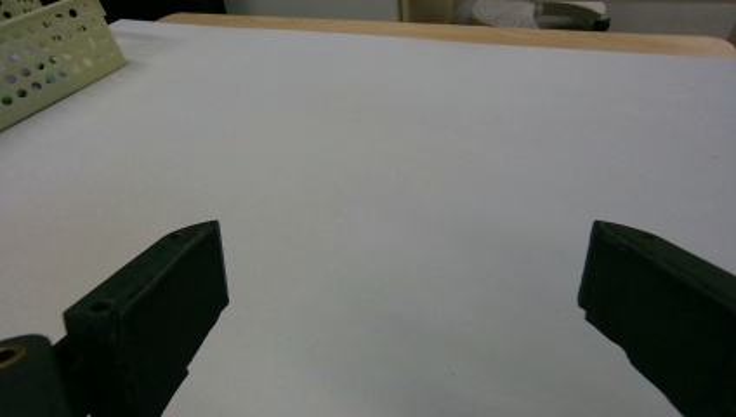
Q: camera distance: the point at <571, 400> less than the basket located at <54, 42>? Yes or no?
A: yes
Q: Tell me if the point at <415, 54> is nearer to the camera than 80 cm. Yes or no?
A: yes
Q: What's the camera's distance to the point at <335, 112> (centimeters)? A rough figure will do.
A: 32 cm or so.
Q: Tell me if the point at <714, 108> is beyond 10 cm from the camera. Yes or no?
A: yes
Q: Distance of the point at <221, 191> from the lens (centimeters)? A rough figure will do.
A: Its depth is about 26 cm.
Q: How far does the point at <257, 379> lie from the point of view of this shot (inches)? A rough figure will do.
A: The camera is 7 in from the point at <257, 379>.
